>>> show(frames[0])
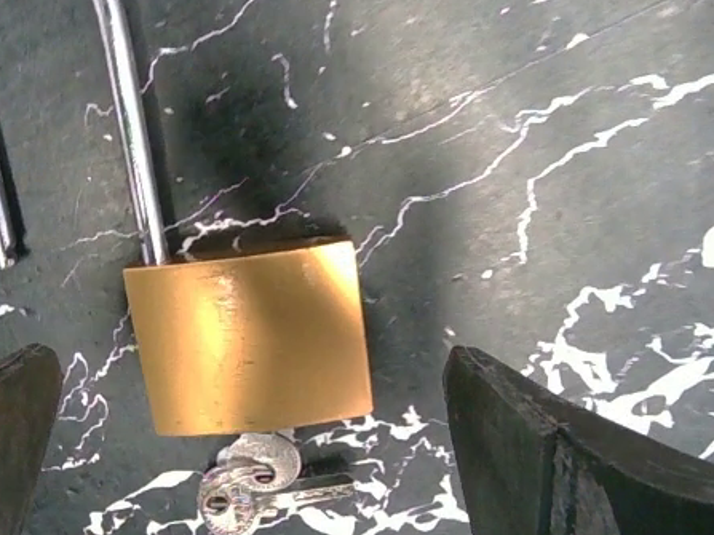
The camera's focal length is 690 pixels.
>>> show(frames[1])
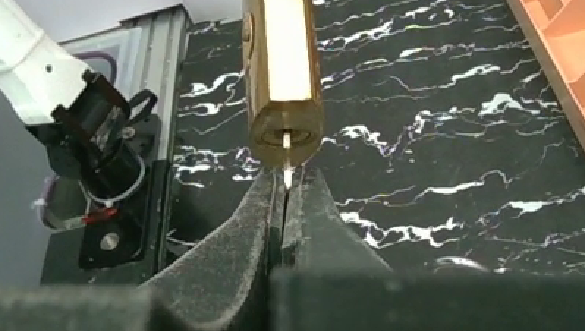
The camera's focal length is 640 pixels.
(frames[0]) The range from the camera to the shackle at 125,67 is 16.2 centimetres.
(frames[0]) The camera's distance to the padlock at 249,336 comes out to 16.9 centimetres.
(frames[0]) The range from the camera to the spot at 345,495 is 19.6 centimetres.
